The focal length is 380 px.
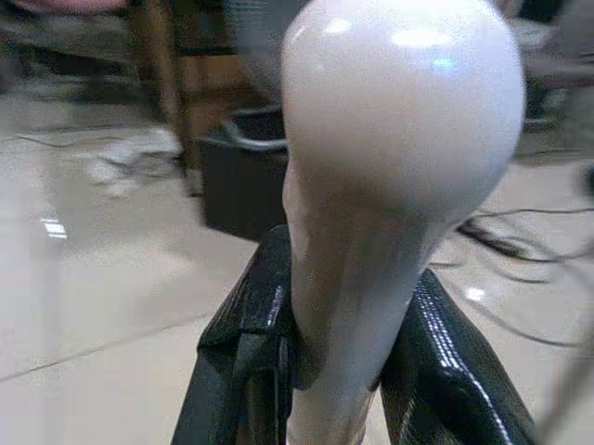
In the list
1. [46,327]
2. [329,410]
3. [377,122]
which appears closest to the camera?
[377,122]

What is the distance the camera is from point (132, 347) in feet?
2.599

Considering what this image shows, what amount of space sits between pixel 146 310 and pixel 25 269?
31.8 centimetres

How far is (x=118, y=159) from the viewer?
1.147m

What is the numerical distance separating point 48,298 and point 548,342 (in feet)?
3.749

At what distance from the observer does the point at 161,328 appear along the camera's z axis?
32.35 inches

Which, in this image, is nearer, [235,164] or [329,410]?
[329,410]

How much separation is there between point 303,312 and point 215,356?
0.051 feet

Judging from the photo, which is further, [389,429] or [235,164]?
[235,164]

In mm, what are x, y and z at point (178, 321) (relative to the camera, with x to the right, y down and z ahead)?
(-266, 214, 835)

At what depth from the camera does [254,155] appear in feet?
2.854

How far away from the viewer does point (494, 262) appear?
105.4 centimetres

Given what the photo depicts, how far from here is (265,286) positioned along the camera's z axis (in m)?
0.066

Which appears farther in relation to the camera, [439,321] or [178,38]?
[178,38]

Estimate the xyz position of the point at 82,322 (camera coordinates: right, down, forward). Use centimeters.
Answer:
(-47.1, 21.2, 81.8)

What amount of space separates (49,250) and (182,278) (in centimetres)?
34.5

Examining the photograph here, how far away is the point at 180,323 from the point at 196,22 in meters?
0.729

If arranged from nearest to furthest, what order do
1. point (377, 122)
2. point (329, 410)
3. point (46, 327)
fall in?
point (377, 122) → point (329, 410) → point (46, 327)

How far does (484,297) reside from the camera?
0.953 metres

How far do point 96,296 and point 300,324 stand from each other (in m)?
0.932

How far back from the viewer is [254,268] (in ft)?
0.229

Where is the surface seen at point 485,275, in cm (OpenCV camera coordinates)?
(50.2, 13.8, 101.1)

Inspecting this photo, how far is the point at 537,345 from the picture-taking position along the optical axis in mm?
858
